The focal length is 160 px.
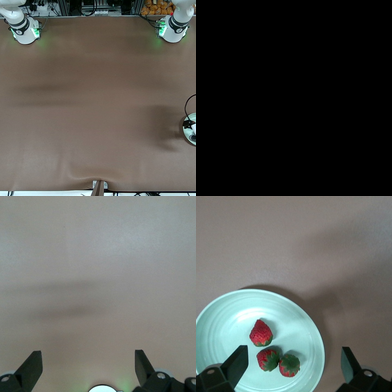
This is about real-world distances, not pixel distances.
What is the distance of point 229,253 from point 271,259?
62 mm

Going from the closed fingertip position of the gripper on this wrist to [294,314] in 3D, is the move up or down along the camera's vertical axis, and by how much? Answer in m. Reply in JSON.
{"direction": "up", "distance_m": 0.034}

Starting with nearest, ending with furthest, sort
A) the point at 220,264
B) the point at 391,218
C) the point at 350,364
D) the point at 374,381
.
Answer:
the point at 374,381, the point at 350,364, the point at 391,218, the point at 220,264

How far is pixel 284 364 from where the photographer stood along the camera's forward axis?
0.23m

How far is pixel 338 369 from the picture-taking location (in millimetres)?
247

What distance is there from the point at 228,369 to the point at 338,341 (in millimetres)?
169

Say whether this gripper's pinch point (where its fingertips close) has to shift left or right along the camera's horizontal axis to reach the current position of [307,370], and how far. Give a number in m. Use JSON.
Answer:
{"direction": "right", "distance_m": 0.020}

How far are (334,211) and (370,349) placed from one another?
208 millimetres

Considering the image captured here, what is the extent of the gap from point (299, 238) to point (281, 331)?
0.14 metres

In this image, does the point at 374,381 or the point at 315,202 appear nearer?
the point at 374,381

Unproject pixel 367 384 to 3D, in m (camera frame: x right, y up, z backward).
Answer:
(0.044, -0.054, -0.090)

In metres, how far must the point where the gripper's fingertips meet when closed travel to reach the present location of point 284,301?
0.08

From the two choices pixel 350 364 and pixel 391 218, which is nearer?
pixel 350 364

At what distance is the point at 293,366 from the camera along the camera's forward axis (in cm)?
22.8

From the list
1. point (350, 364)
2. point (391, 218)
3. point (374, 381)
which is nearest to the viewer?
point (374, 381)

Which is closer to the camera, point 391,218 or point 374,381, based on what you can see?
point 374,381

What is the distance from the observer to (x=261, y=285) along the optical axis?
0.24 metres

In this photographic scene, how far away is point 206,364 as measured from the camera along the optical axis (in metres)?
0.26

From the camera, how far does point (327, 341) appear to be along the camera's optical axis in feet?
0.79

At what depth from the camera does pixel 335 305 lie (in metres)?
0.23

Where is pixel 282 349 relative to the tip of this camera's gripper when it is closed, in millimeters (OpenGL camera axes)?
(-19, -21, -83)

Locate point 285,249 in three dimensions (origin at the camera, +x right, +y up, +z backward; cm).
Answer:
(-1.2, 6.3, -22.6)

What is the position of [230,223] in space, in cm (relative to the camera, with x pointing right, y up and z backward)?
(-8.9, 10.0, -23.0)

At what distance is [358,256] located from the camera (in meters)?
0.21

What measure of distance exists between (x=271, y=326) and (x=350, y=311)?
0.12 metres

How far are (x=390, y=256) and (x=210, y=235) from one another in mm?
258

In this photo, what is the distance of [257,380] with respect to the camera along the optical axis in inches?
10.30
